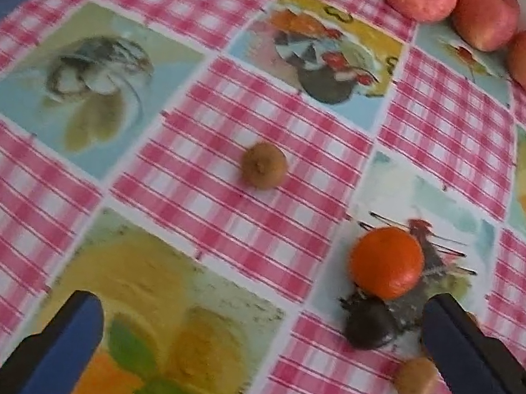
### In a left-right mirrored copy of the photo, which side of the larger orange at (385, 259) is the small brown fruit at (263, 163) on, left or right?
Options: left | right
right

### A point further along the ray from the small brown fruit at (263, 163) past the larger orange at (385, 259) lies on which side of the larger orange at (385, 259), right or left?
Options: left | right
right

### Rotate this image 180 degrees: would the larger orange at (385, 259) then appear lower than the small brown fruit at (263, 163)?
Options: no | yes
no

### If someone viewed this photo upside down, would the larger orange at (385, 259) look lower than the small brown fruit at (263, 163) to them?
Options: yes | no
no

